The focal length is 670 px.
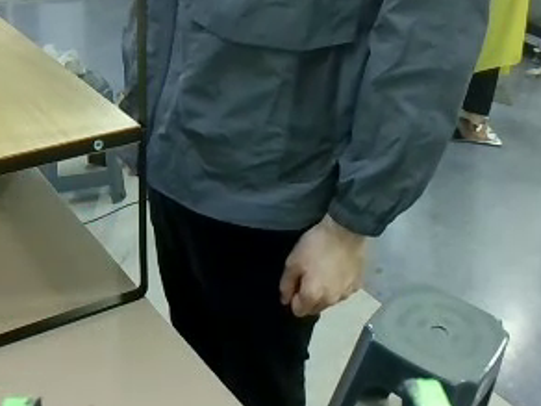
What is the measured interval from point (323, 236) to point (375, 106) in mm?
146

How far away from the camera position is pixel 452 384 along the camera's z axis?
3.786 ft

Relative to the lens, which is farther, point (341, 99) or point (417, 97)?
point (341, 99)

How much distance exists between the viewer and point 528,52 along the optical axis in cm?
472.6

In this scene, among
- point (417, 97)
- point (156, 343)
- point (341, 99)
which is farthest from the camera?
point (341, 99)

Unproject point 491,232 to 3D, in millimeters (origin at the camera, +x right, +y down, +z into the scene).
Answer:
(837, 108, 2430)

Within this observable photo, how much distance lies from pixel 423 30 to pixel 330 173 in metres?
0.197

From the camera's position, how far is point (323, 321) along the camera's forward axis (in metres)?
1.814

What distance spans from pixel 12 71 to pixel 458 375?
939mm

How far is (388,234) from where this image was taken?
2336mm

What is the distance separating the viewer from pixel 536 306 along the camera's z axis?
2056 mm

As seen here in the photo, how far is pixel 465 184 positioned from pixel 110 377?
2.462 meters

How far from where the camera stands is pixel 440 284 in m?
2.117

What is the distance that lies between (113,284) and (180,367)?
11.8 cm

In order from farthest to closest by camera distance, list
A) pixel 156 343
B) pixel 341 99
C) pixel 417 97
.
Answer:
pixel 341 99, pixel 417 97, pixel 156 343

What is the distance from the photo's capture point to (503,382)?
1745mm

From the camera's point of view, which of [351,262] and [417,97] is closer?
[417,97]

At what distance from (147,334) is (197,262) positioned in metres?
0.290

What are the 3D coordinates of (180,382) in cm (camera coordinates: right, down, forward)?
(-6.6, 13.5, 48.7)

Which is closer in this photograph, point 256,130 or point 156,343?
point 156,343

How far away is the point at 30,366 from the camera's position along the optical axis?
479mm

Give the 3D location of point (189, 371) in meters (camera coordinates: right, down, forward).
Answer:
(-0.060, 0.129, 0.498)

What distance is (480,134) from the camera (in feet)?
10.319
